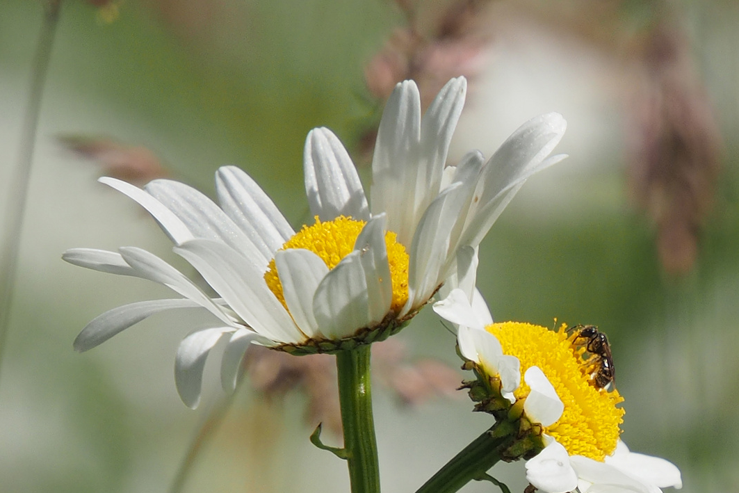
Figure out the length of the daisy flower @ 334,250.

5.0 cm

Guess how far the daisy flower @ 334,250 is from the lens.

10.0 cm

